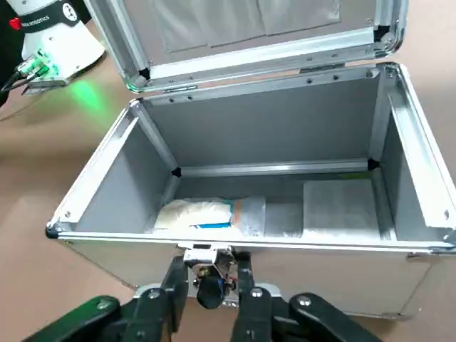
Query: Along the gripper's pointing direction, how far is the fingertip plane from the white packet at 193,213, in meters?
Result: 0.139 m
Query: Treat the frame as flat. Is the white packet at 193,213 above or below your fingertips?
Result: Above
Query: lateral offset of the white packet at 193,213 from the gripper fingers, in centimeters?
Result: Left: 3.0 cm
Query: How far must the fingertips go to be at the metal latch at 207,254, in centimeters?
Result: 1.8 cm
